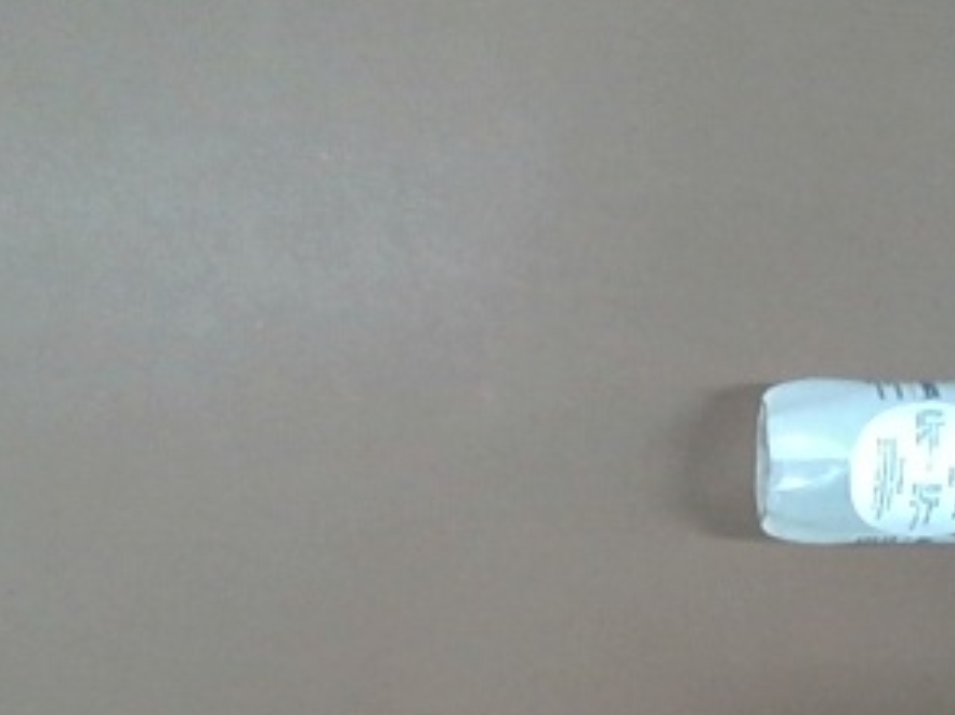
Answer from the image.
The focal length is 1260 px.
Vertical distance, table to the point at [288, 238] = 0 centimeters.
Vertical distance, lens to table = 62 centimeters.
